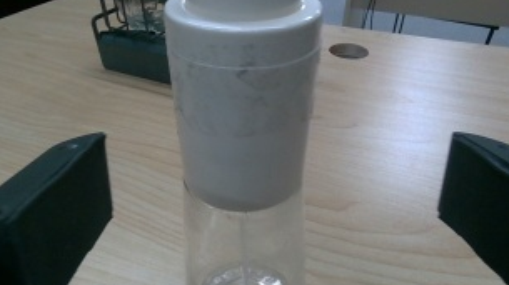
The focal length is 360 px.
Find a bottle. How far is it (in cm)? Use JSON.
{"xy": [241, 17], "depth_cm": 8.8}
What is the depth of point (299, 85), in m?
0.100
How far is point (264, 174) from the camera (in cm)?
11.1
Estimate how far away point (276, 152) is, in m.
0.108
